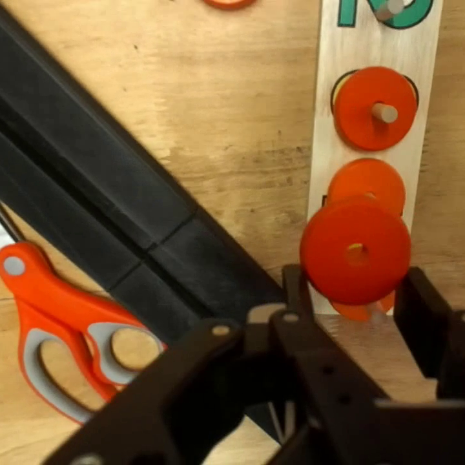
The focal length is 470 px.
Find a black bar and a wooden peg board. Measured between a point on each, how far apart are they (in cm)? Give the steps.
Black bar: pixel (111, 199), depth ≈ 22.6 cm
Wooden peg board: pixel (327, 148), depth ≈ 22.6 cm
Offset in the image plane ≈ 10.6 cm
Depth offset = 22.6 - 22.6 = 0.0 cm
Distance = sqrt(offset in the image plane^2 + depth offset^2) = sqrt(10.6^2 + 0.0^2) = 10.6 cm
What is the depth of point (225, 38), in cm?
22.1
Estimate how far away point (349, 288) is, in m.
0.157
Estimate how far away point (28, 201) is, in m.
0.225
